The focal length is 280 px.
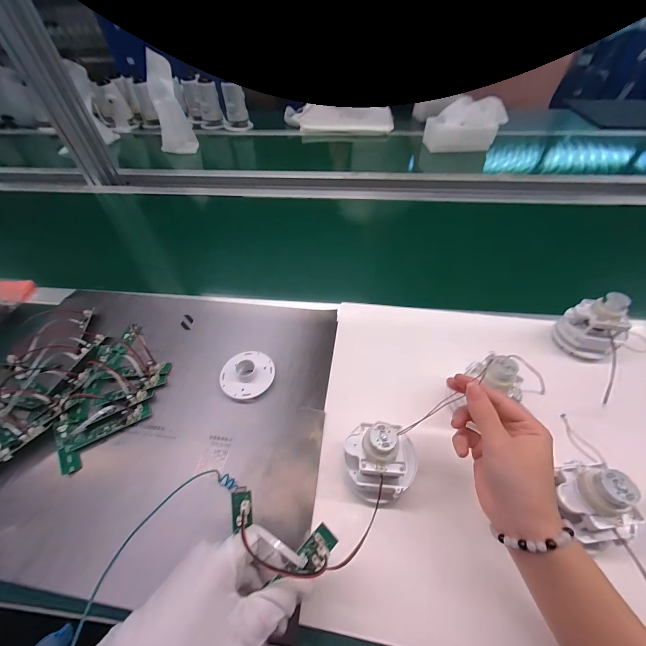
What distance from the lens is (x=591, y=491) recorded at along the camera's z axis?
22.4cm

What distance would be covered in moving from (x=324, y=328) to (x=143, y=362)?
0.833 feet

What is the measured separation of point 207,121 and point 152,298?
123.2 centimetres

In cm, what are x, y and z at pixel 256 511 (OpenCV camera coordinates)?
(-6.6, 18.5, 27.7)

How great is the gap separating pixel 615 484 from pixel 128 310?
622 mm

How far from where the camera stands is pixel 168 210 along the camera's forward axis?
3.869 ft

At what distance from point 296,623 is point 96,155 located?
46.66 inches

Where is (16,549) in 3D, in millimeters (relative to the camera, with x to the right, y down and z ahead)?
(-283, 210, 261)

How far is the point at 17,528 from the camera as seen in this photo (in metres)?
0.274

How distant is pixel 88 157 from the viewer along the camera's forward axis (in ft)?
2.750

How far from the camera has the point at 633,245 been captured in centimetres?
91.0

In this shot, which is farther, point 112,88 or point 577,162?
point 112,88

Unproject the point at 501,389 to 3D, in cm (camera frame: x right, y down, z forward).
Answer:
(18.3, 6.8, 28.8)

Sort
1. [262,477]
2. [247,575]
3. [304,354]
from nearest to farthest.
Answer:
[247,575]
[262,477]
[304,354]

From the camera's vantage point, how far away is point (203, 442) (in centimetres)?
32.5

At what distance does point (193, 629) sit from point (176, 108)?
132.5 centimetres

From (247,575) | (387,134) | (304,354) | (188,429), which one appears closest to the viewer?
(247,575)

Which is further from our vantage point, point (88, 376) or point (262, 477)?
point (88, 376)

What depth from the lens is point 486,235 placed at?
3.175 ft

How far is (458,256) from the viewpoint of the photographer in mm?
1035

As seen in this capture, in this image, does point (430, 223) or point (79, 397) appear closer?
point (79, 397)

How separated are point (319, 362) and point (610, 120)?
6.413 ft

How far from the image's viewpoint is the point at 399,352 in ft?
1.421
